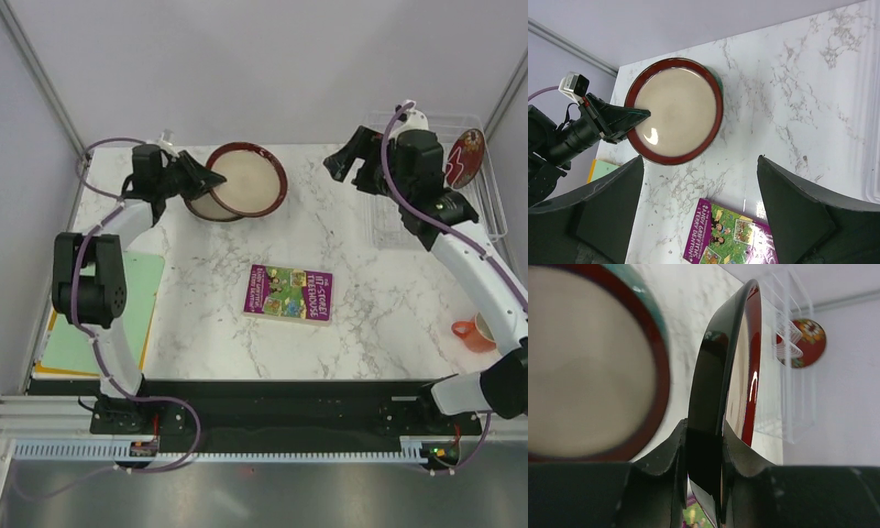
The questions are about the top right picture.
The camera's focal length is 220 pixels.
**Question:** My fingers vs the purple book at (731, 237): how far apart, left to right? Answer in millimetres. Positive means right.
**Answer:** +57

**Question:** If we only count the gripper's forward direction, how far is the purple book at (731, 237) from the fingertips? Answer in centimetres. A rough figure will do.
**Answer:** 3

